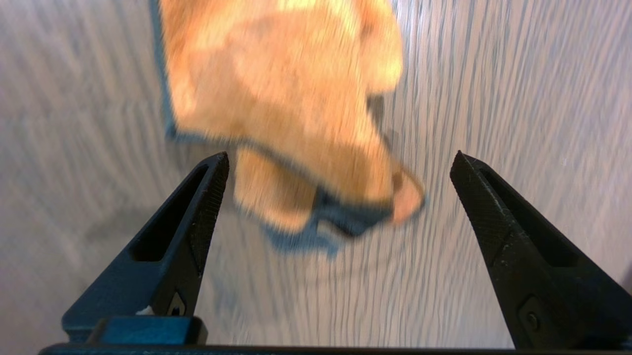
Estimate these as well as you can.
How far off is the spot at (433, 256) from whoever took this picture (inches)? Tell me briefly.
Somewhere near 10 inches.
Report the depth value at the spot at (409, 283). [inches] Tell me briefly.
It's about 11 inches away.
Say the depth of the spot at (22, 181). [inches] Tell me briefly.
The camera is 7 inches from the spot at (22, 181).
